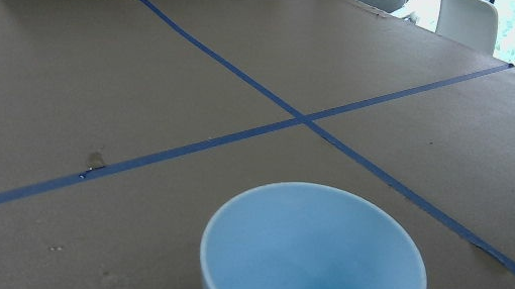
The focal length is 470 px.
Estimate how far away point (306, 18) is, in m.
0.725
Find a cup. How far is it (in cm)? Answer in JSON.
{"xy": [315, 278], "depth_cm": 21.2}
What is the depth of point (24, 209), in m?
0.273
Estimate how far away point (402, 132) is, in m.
0.440
